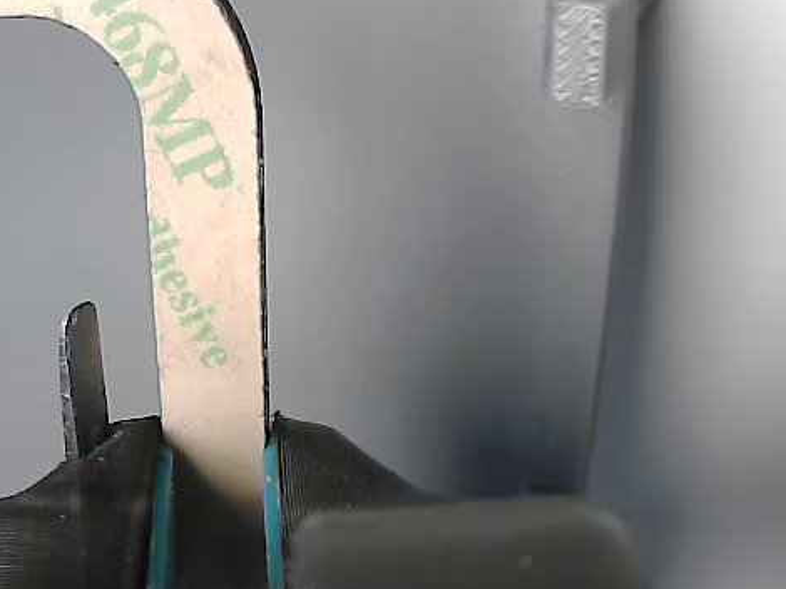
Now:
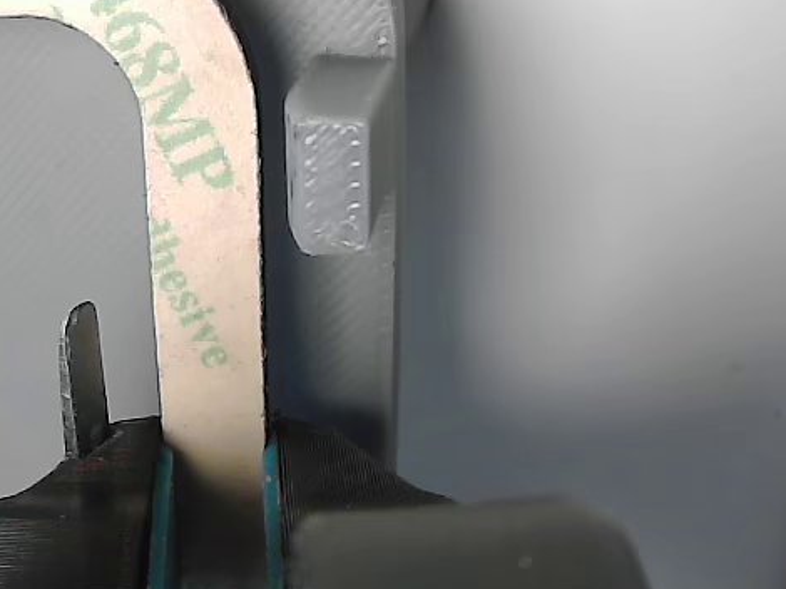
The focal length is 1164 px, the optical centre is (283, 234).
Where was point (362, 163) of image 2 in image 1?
[601, 40]
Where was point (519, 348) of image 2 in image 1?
[715, 293]
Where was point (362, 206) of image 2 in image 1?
[600, 71]
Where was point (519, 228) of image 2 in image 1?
[722, 183]
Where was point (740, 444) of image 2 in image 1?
out of view
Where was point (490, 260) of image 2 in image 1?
[697, 210]
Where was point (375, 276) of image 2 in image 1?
[604, 164]
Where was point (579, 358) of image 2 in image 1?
[764, 307]
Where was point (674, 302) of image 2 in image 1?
out of view
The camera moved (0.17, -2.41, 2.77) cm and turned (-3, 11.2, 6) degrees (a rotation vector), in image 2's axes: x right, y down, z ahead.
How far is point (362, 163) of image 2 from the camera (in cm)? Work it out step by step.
Match in image 1: (601, 40)
Lens distortion: too large to triangulate
Depth by eye: about 9.5 cm
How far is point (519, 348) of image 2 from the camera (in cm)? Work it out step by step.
Match in image 1: (715, 293)
Lens distortion: too large to triangulate
Depth by eye: about 18.0 cm
